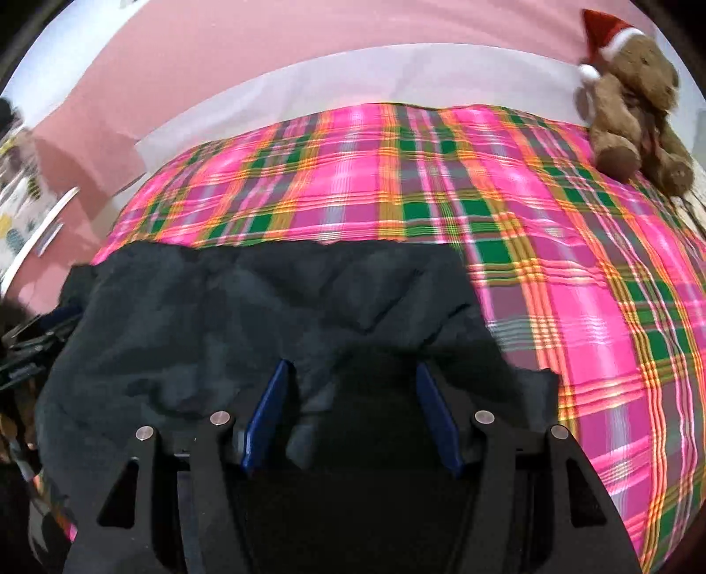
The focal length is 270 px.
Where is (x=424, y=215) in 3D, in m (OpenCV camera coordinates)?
(0.085, -0.095, 0.300)

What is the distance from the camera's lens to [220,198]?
0.423 metres

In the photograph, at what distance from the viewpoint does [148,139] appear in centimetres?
62.0

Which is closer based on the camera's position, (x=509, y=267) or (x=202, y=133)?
(x=509, y=267)

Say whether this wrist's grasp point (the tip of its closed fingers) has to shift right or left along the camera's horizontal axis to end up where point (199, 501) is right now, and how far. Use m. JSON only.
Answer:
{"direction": "left", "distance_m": 0.034}

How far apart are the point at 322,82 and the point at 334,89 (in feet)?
0.114

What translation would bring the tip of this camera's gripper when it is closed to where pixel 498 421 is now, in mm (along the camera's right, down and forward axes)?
(44, 1, -62)

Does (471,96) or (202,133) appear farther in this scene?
(202,133)

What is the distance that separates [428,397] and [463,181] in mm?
334

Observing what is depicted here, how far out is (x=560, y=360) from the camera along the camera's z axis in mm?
167

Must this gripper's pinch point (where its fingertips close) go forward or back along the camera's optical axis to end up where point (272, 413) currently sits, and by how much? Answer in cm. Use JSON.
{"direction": "back", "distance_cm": 4.5}

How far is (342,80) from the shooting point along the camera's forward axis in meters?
0.496

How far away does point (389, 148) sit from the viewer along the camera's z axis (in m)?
0.408

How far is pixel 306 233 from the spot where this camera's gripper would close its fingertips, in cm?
22.4

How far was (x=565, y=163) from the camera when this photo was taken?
0.333 meters

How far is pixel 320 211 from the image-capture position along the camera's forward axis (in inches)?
13.22

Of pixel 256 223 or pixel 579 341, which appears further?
pixel 256 223

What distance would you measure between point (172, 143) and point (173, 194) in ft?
1.233

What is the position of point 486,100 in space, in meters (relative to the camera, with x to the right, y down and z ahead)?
(0.324, -0.471, 0.467)

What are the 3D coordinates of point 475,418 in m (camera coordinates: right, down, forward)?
(0.037, 0.036, 0.069)

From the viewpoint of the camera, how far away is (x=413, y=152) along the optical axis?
395mm

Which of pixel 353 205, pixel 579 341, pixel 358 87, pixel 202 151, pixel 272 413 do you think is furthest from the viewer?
pixel 202 151

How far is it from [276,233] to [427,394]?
0.286 meters

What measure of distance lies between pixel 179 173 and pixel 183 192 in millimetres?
155

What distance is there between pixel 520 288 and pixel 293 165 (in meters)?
0.402

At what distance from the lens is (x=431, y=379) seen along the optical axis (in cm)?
9.3

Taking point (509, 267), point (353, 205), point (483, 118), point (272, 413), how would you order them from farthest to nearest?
point (483, 118), point (353, 205), point (509, 267), point (272, 413)
